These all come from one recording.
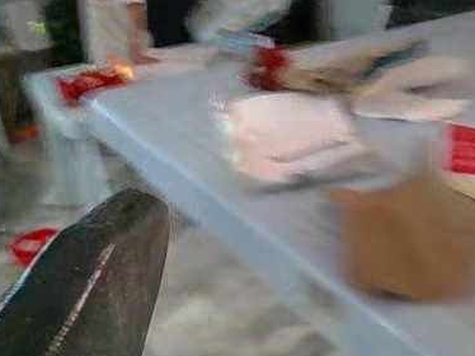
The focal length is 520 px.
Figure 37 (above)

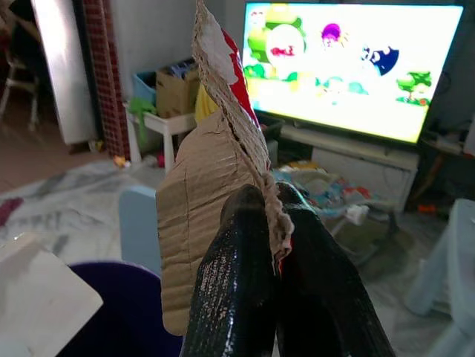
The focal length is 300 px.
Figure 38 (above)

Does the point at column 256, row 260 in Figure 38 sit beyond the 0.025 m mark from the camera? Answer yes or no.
yes
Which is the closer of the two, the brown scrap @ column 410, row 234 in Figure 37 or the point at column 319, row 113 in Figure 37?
I'd say the brown scrap @ column 410, row 234 in Figure 37.
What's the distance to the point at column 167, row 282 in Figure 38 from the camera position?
About 0.139 m from the camera.
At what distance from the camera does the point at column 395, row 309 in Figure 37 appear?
It's 0.234 m away.
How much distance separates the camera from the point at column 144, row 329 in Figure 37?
The depth is 0.091 m.
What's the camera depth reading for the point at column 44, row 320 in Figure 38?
I'd estimate 0.299 m.
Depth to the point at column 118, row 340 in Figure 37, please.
I'd estimate 0.077 m.
